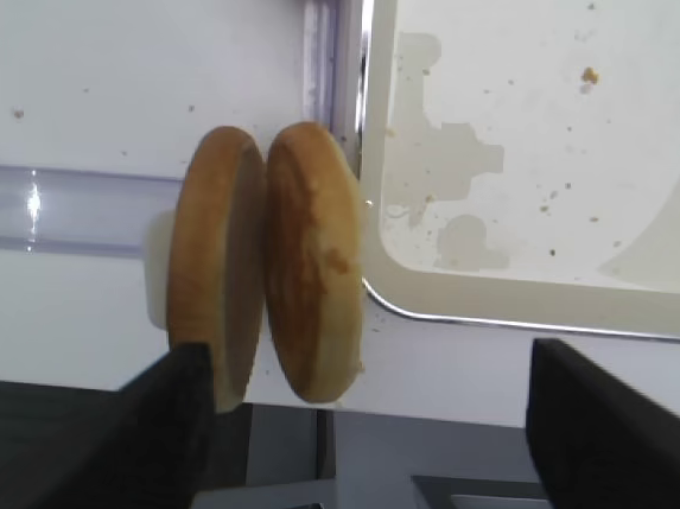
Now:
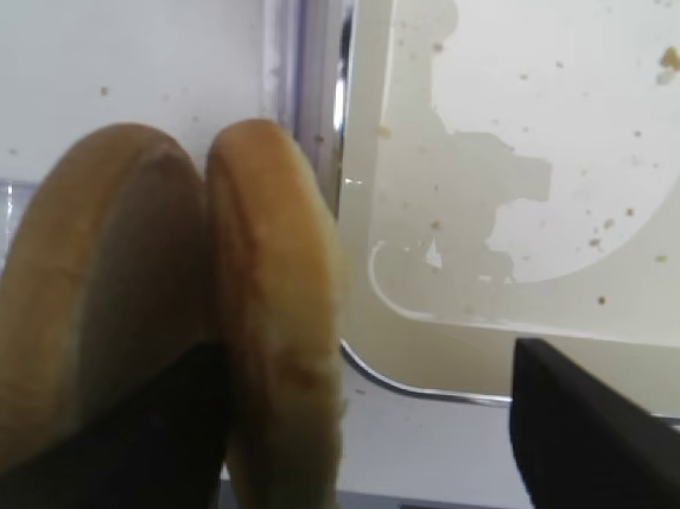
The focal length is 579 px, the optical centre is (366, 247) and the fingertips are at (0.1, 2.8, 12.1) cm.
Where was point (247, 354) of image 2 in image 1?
[304, 263]
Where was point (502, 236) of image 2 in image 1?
[476, 206]
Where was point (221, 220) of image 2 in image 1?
[282, 186]
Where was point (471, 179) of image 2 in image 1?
[453, 164]
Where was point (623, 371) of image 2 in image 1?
[569, 304]
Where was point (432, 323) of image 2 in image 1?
[427, 272]
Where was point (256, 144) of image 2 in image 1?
[308, 135]
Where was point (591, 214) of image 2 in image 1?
[540, 187]
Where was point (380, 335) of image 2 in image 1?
[390, 280]
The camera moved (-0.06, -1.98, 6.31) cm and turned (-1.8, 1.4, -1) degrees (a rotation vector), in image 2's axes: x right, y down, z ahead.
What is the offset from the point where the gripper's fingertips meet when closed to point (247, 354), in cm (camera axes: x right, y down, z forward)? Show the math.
Same point in image 1: (304, 263)
Lens distortion: small
Without the rotation = (304, 263) rotated by (1.8, -1.4, 1) degrees = (290, 244)
Shift in y = 244 − 354 = -110 px
Pixels from centre = 244 − 247 = -3 px
Depth = (focal length × move down − pixels from centre × move ahead) / shift = (579 × (-1.98) − (-3) × 6.31) / (-110) = (-1146.42 − (-18.93)) / (-110) = -1127.49 / (-110) = 10.2 cm
Right of the camera = (x − centre x) × depth / focal length = (247 − 366) × 10.2 / 579 = -2.1 cm
Down from the camera = (y − centre y) × depth / focal length = (354 − 247) × 10.2 / 579 = 1.9 cm
From the fingertips = (right, down, depth) − fingertips = (-2.1, 1.9, 10.2) − (0.1, 2.8, 12.1) = (-2.2, -0.9, -1.9) cm
Between the fingers? maybe
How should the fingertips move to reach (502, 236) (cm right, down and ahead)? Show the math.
Same point in image 1: (476, 206)
Lens distortion: small
Without the rotation = (476, 206) rotated by (1.8, -1.4, 1) degrees = (463, 190)
Shift in y = 190 − 236 = -46 px
Pixels from centre = 190 − 247 = -57 px
Depth = (focal length × move down − pixels from centre × move ahead) / shift = (579 × (-1.98) − (-57) × 6.31) / (-46) = (-1146.42 − (-359.67)) / (-46) = -786.75 / (-46) = 17.1 cm
Right of the camera = (x − centre x) × depth / focal length = (502 − 366) × 17.1 / 579 = 4.0 cm
Down from the camera = (y − centre y) × depth / focal length = (236 − 247) × 17.1 / 579 = -0.3 cm
From the fingertips = (right, down, depth) − fingertips = (4.0, -0.3, 17.1) − (0.1, 2.8, 12.1) = (3.9, -3.1, 5.0) cm
Between the fingers? no
